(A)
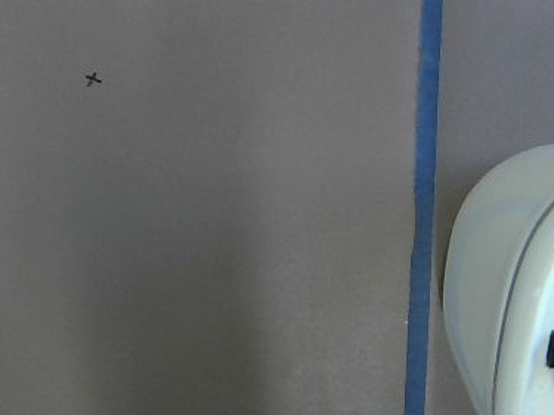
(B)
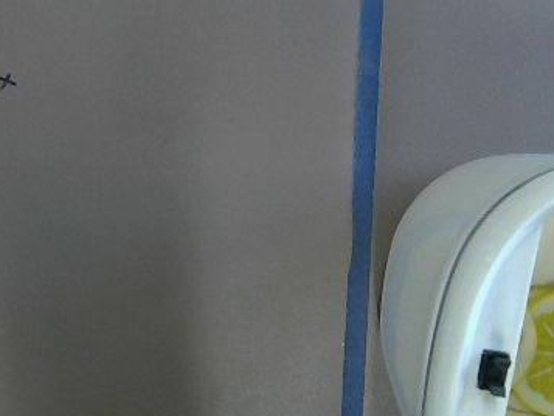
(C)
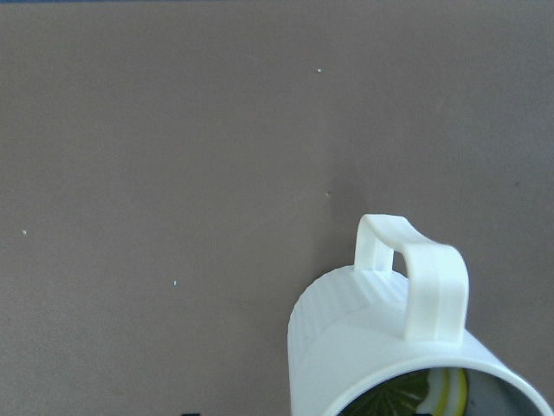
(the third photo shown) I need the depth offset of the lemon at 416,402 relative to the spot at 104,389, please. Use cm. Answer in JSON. {"estimate_cm": -4.7}
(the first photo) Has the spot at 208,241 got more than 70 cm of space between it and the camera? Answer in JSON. {"estimate": false}
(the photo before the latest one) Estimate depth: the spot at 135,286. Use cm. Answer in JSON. {"estimate_cm": 33.8}
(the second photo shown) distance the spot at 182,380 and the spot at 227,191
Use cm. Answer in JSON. {"estimate_cm": 9.3}
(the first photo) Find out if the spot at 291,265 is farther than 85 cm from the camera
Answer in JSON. {"estimate": false}
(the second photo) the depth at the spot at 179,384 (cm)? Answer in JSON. {"estimate_cm": 34.3}
